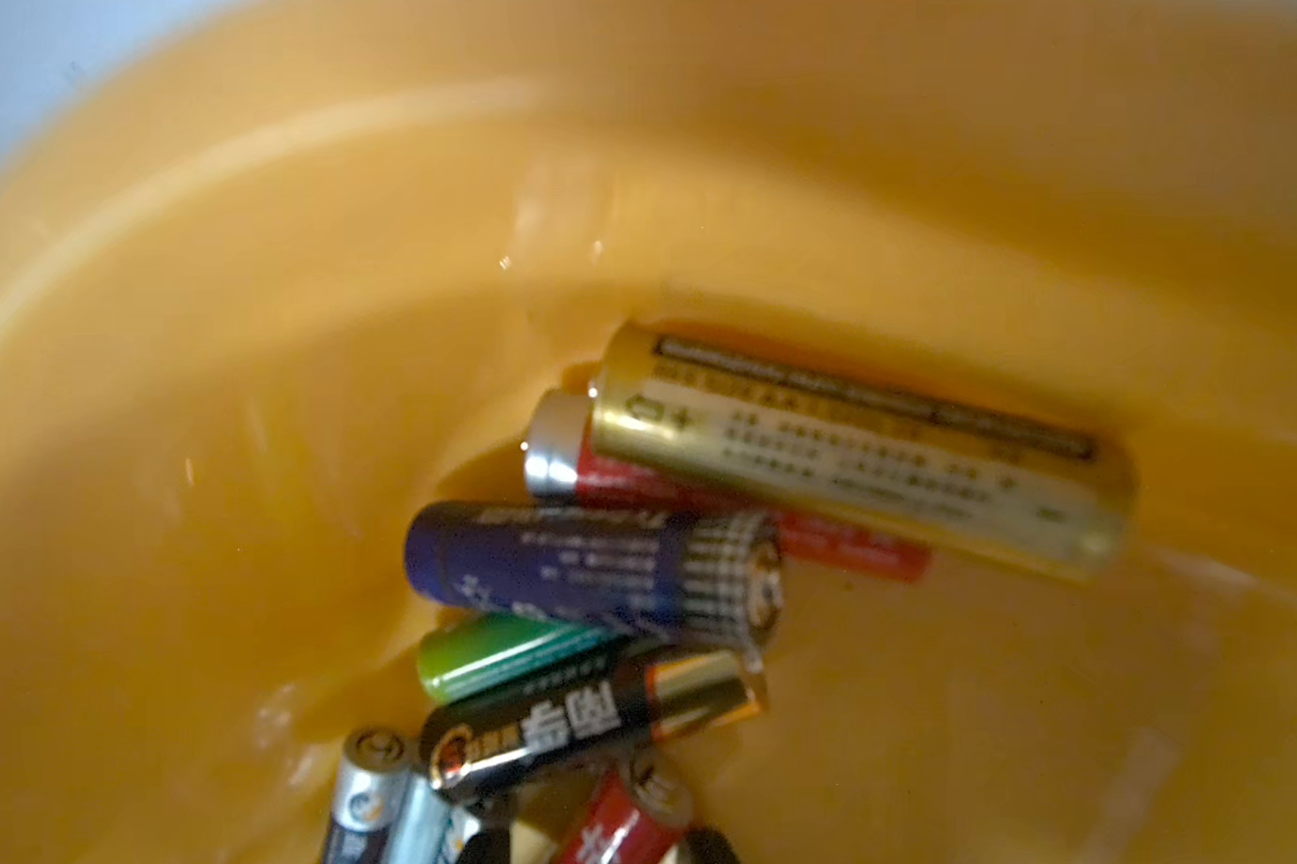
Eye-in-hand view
How far is the gold battery located at column 1001, row 487 from where the picture was taken? A rough figure will do.

7 cm.

How far is the red battery located at column 637, row 816 from where the picture was taken? A rough figure will do.

9 cm.

How far is the black-and-copper battery located at column 374, row 760 from where the picture was taken? A rough figure will do.

10 cm.

What is the real-world size of the gold battery located at column 1001, row 487 at its longest? A rough figure will do.

6 cm.

